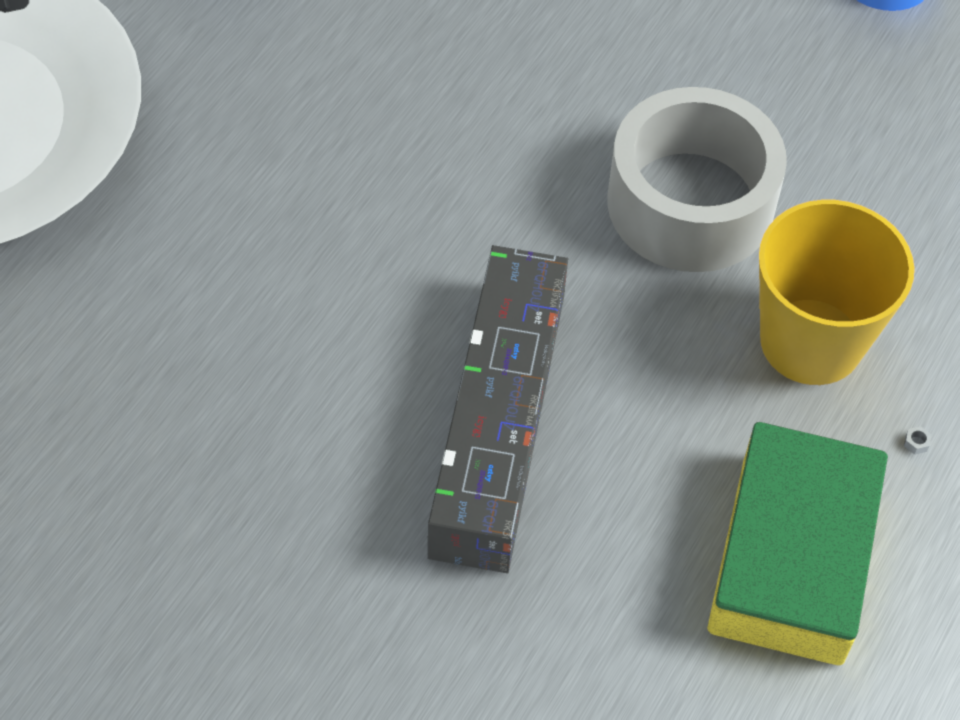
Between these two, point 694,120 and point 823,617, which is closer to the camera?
point 823,617

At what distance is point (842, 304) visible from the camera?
1095mm

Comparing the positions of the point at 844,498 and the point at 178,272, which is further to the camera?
the point at 178,272

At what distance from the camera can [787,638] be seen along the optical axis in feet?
3.191

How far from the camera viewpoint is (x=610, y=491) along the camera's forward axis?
3.400ft

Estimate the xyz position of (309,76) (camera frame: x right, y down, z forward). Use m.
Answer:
(-0.105, -0.175, 1.187)

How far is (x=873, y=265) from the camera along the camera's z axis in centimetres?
106.0

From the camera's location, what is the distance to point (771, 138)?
1.108 meters

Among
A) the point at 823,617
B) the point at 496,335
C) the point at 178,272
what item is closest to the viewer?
the point at 823,617

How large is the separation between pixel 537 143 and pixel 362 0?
15.8cm

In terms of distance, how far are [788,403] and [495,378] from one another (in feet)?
0.558

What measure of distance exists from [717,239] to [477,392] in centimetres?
17.5

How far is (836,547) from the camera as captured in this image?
979 millimetres

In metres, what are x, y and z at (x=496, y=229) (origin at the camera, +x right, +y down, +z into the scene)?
(0.010, -0.077, 1.128)

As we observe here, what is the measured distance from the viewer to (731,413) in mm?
1064

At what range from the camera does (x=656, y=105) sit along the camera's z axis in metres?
1.119

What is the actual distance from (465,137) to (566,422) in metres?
0.207
